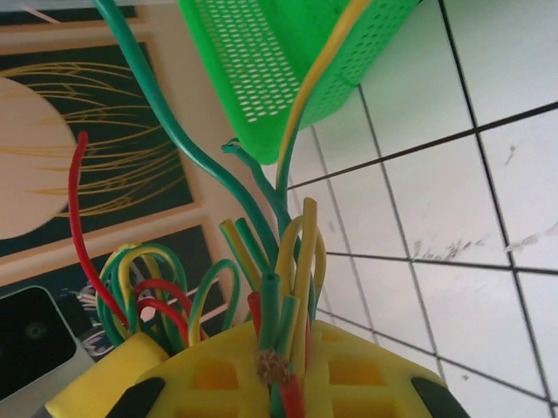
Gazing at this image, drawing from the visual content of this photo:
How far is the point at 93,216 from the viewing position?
0.578m

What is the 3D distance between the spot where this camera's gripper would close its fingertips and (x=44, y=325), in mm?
135

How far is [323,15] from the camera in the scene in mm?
328

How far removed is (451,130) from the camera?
0.249 m

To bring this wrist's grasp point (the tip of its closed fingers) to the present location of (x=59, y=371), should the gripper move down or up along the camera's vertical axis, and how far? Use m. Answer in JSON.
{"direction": "down", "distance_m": 0.040}

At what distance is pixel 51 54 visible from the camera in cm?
56.8

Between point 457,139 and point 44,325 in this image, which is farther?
point 457,139

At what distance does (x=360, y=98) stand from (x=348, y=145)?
5.3 centimetres

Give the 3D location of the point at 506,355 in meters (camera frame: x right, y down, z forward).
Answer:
(0.176, 0.111, 0.263)

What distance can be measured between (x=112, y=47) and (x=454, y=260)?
2.088 feet

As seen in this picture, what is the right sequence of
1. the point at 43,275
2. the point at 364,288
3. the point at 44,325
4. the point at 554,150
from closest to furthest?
the point at 44,325 → the point at 554,150 → the point at 364,288 → the point at 43,275

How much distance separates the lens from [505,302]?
0.824 ft

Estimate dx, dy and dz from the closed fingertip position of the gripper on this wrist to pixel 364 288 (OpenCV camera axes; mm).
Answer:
(101, 58, 324)

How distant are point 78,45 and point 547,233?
2.290ft

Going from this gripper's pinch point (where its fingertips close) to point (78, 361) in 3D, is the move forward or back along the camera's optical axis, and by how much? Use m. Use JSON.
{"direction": "forward", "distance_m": 0.073}

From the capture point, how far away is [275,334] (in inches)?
2.54

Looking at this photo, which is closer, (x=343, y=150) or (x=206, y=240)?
(x=343, y=150)

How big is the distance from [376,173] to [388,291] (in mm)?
132

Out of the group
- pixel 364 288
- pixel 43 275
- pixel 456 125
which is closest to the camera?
pixel 456 125

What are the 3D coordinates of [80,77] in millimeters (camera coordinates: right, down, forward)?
(-338, -230, 582)

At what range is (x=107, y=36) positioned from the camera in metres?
0.601

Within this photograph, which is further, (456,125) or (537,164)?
(456,125)

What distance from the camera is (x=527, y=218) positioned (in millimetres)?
219

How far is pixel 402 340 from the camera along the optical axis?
14.90 inches

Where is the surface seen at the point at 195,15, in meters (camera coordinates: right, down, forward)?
(-0.095, -0.225, 0.389)

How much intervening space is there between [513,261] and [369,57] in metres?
0.183

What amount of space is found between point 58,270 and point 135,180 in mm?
190
